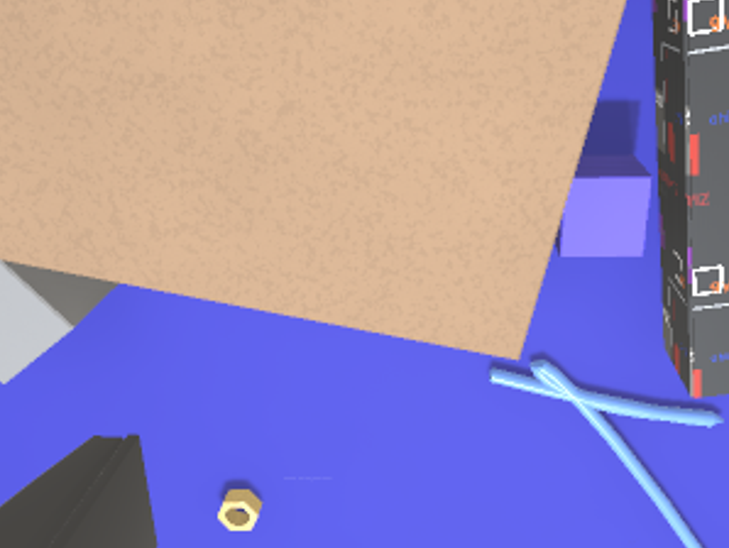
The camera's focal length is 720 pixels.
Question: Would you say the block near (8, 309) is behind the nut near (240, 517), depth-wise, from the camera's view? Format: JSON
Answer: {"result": false}

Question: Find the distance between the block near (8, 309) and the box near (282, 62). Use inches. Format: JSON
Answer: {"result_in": 5.2}

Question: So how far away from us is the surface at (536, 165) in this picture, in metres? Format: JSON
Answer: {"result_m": 0.198}

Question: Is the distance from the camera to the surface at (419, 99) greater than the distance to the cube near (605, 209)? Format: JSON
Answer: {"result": false}

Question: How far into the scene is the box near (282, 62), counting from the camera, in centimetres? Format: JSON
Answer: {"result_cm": 19.5}

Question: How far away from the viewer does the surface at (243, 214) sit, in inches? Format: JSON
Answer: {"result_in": 8.4}

